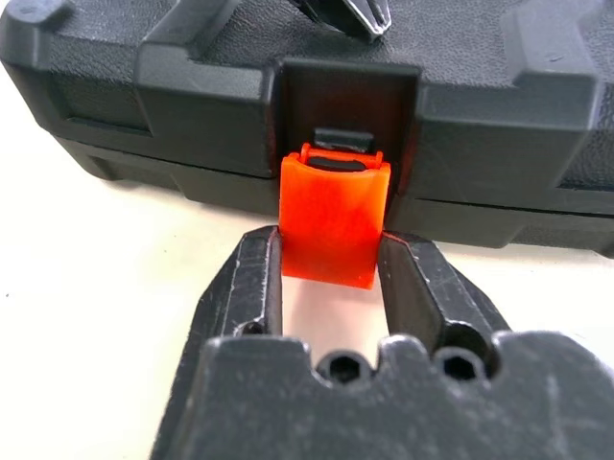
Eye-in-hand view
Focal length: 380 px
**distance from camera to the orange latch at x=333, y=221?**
4.0 in

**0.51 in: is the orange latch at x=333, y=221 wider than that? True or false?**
true

